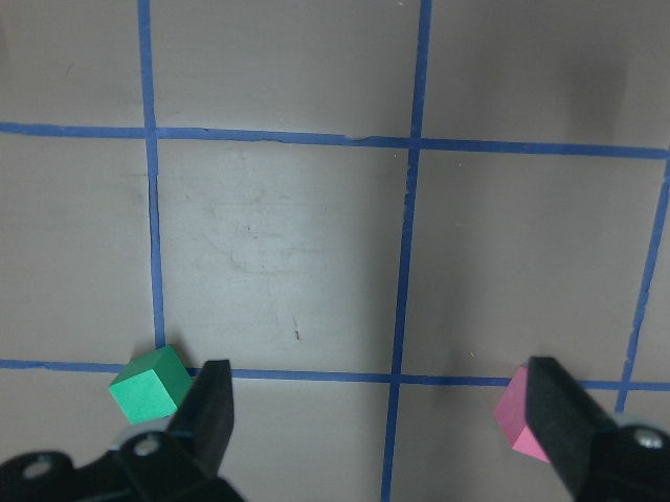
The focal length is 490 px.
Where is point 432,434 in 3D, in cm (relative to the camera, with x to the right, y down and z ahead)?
(9.6, 19.8, 52.4)

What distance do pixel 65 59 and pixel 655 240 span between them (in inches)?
22.38

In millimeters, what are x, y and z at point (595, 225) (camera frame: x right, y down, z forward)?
(241, -23, 468)

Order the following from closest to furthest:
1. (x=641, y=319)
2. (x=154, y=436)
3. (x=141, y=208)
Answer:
(x=154, y=436)
(x=141, y=208)
(x=641, y=319)

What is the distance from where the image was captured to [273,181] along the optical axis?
0.454 metres

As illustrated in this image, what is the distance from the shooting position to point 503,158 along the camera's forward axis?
1.479 ft

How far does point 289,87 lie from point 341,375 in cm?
28.7

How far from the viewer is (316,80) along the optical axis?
43.2 cm

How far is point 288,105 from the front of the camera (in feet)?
1.434

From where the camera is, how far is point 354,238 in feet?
1.538

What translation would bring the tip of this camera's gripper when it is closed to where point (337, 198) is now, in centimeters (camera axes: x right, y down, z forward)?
(-1.7, -8.7, 30.0)

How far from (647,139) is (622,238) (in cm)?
9.4

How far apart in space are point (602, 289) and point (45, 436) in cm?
59.7

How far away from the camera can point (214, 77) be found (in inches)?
16.96

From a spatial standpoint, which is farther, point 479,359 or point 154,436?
point 479,359

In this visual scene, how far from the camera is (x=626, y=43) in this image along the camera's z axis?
0.427 m

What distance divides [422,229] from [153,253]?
10.19 inches

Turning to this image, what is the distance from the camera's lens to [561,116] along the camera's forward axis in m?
0.442

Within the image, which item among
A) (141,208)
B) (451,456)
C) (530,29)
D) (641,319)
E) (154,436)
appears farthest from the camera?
(451,456)

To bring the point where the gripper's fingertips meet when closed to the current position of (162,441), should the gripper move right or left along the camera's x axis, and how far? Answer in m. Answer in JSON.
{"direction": "left", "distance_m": 0.049}

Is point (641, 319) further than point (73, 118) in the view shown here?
Yes

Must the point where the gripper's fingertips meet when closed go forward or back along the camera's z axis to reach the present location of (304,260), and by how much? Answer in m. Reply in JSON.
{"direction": "forward", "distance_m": 0.315}

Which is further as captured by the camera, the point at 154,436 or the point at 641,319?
the point at 641,319

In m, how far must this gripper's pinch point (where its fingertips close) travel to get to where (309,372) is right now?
0.359

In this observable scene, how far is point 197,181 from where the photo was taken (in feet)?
1.487

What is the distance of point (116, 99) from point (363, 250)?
10.28 inches

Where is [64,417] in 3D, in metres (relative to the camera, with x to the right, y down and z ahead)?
(-0.294, 0.178, 0.514)
